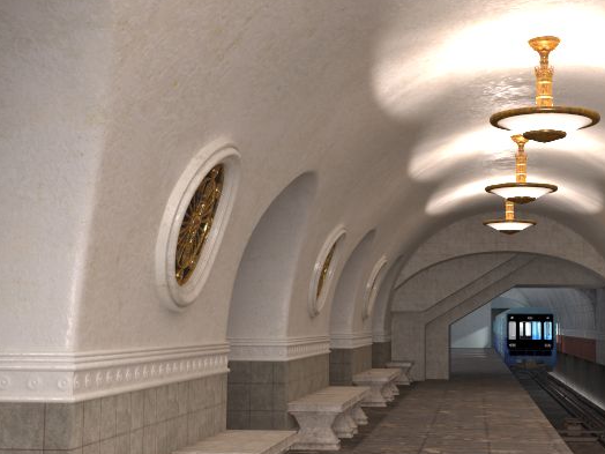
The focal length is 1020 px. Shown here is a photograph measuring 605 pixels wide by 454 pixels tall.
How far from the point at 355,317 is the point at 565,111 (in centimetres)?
921

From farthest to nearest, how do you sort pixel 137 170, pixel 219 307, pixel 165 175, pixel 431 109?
pixel 431 109 > pixel 219 307 > pixel 165 175 > pixel 137 170

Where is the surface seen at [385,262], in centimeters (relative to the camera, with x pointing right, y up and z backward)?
(154, -66, -1896)

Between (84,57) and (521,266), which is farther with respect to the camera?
(521,266)

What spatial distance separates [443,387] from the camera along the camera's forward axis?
2229cm

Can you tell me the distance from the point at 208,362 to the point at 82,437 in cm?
256

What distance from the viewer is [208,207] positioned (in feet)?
25.0

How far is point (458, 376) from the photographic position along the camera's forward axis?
89.5 ft

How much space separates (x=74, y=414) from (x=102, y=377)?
0.42 m

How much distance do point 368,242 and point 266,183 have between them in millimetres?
8078

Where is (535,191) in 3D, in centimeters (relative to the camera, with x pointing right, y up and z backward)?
(316, 49, -1369)

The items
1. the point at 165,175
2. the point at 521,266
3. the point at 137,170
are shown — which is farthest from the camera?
the point at 521,266

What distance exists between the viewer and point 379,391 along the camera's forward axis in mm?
17169

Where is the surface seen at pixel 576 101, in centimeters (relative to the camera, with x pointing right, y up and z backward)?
(317, 146, -1164)

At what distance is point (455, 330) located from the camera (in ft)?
199

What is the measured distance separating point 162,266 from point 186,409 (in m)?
1.38

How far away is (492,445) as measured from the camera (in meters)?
11.6

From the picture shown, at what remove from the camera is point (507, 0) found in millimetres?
8116

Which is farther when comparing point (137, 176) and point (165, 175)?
point (165, 175)

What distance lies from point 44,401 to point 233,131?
2458 millimetres

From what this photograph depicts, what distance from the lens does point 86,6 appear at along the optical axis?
4630mm

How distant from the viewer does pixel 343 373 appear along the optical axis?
17170mm

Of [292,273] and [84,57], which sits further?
[292,273]
